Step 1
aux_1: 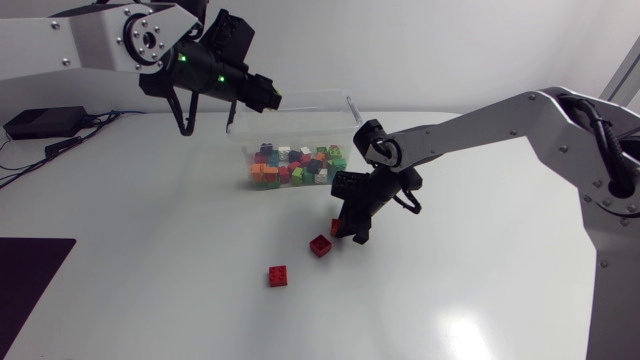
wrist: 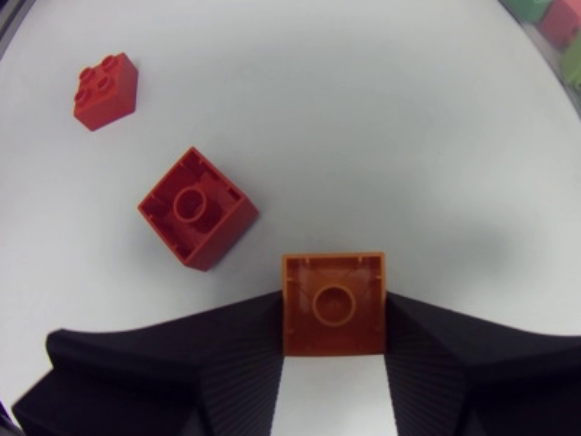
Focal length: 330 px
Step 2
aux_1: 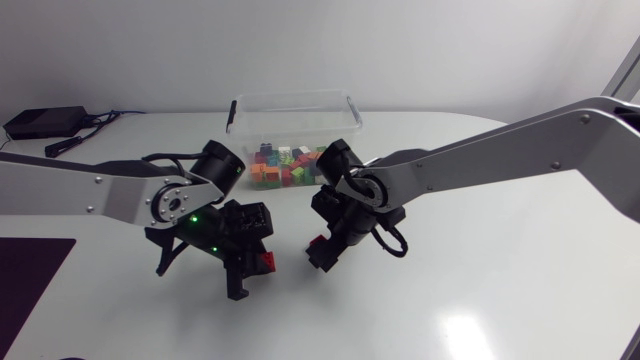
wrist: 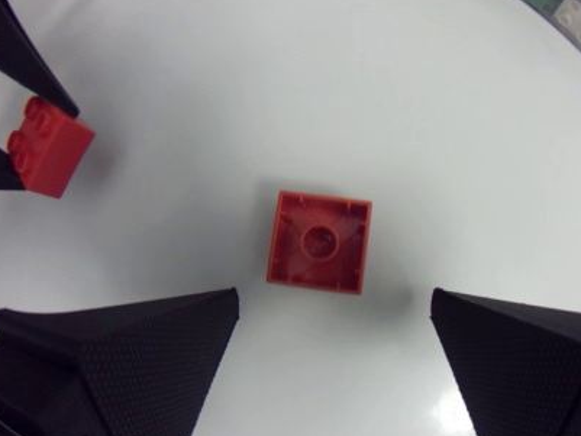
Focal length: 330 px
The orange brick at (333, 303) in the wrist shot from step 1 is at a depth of 93 millimeters.
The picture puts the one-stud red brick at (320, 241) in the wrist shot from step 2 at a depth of 113 millimeters.
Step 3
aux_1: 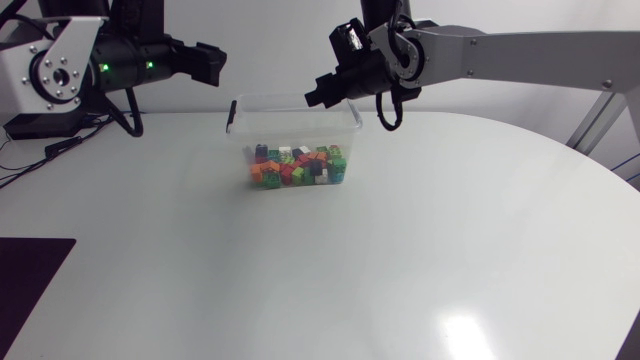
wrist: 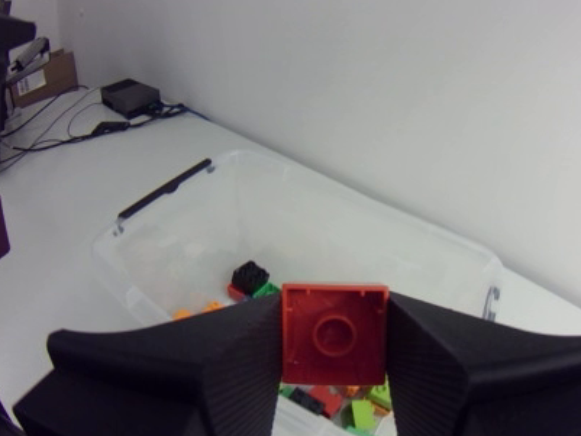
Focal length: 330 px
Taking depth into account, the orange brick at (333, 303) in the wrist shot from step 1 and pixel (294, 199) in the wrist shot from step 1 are 51 millimeters apart.
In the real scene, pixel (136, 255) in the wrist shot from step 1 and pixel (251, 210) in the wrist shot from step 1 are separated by 60 millimeters, point to point.
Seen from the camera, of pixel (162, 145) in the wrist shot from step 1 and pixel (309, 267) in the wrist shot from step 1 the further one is pixel (162, 145) in the wrist shot from step 1.
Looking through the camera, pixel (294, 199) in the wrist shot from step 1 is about 130 millimeters away.
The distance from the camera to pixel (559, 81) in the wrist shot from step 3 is 283 millimeters.
